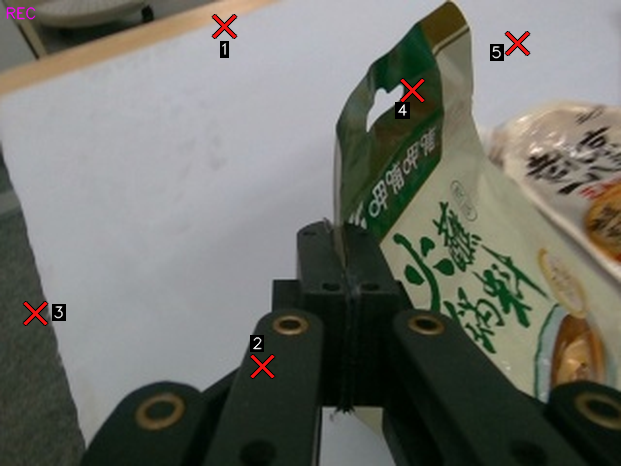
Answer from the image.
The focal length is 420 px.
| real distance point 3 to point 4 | 105 cm |
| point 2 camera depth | 6 cm |
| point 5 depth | 35 cm |
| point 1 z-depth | 39 cm |
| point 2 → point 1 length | 40 cm |
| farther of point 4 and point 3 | Point 3 |
